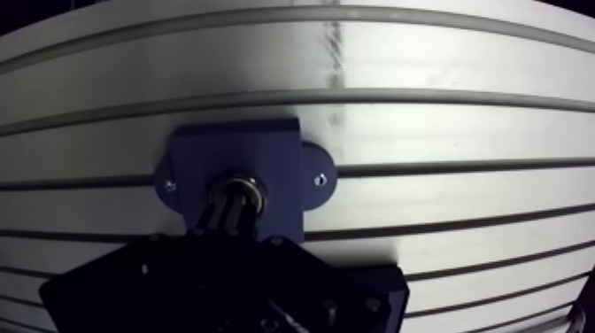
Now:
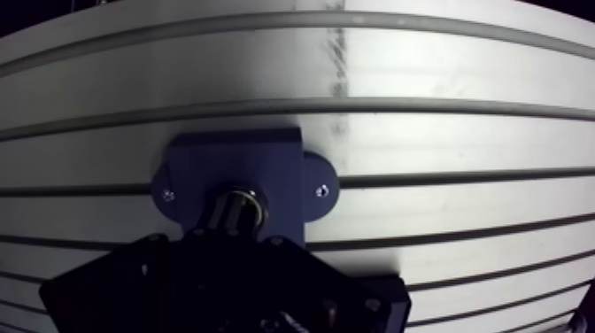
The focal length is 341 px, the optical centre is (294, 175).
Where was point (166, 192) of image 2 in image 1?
[167, 183]
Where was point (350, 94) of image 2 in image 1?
[346, 85]
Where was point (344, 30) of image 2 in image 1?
[340, 24]
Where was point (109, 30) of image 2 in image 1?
[111, 26]
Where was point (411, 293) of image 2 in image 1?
[409, 283]
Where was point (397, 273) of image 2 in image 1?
[395, 262]
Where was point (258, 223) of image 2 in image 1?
[258, 211]
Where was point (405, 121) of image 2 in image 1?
[400, 112]
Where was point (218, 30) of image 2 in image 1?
[217, 25]
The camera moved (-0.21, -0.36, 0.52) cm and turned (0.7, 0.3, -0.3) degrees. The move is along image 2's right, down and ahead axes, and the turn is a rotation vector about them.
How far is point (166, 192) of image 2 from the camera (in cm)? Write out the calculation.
Same point in image 1: (167, 183)
Lens distortion: too large to triangulate
Depth by eye ≈ 20.4 cm
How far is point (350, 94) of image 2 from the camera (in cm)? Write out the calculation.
Same point in image 1: (346, 85)
Lens distortion: small
Without the rotation = (346, 85) rotated by (-0.7, -0.3, 0.3) degrees = (344, 90)
Shift in x = 344 − 350 = -6 px, too small to triangulate
Depth by eye ≈ 19.0 cm
